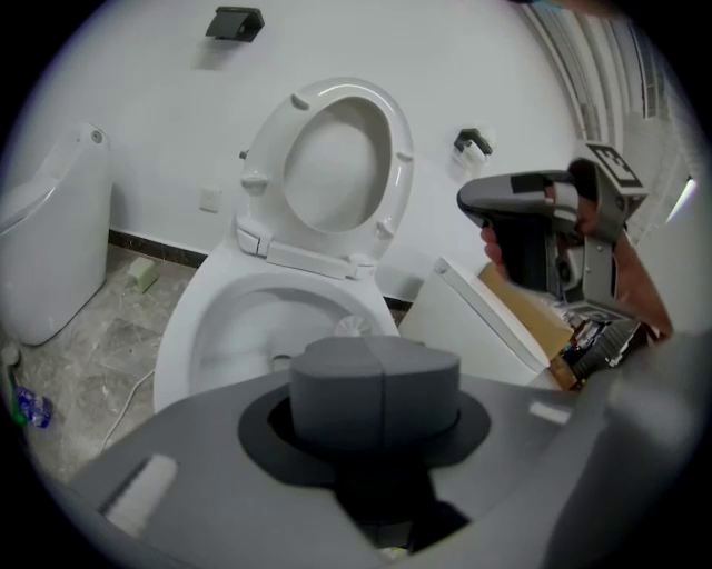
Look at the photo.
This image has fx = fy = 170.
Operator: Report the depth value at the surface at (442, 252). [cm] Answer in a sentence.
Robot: It's about 98.5 cm away.
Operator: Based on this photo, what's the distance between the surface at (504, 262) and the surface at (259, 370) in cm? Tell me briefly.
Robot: approx 46.7 cm
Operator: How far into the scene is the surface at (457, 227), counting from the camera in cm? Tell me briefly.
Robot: About 89.7 cm.
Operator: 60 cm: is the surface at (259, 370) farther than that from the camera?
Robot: No.
